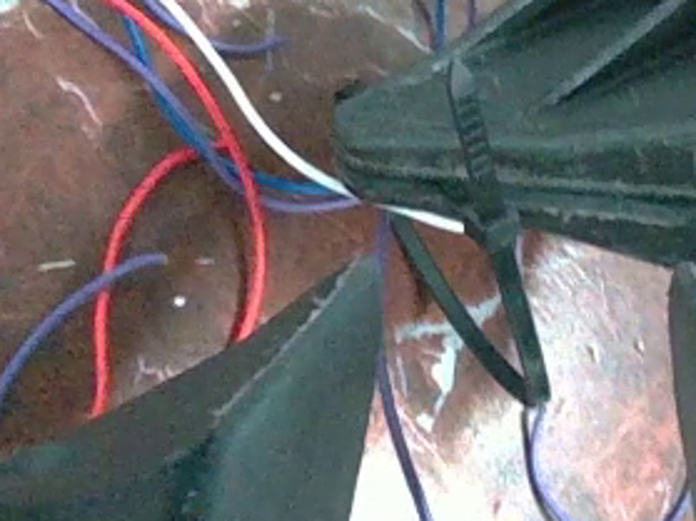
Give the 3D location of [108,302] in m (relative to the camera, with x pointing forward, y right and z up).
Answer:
(0.195, -0.044, -0.007)

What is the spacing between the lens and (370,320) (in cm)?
13.7

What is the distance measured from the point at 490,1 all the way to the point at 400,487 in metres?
0.12

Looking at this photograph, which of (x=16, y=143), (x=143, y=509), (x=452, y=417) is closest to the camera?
(x=143, y=509)

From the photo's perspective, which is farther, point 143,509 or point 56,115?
point 56,115

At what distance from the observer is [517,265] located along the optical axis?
0.22 metres

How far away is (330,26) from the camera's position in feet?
0.73

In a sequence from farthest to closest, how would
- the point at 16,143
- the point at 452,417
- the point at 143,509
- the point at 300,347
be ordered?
1. the point at 452,417
2. the point at 16,143
3. the point at 300,347
4. the point at 143,509

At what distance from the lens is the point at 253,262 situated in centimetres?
20.8

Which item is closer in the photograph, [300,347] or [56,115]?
[300,347]

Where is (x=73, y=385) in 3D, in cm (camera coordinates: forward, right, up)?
(19.1, -4.8, -2.2)

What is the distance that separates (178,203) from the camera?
0.20 meters

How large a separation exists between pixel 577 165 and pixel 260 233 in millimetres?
74

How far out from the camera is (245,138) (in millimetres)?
211

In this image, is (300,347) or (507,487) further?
(507,487)

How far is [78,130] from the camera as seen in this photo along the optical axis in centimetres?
19.6

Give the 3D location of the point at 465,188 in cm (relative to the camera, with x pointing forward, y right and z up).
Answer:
(17.1, 2.1, 1.3)

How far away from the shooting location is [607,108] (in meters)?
0.17

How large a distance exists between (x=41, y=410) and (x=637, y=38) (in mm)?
126

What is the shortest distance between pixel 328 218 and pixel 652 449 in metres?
0.11

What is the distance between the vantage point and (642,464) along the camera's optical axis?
249mm

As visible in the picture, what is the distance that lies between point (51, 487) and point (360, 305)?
2.59 inches

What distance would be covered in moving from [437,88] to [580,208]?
3.4 centimetres
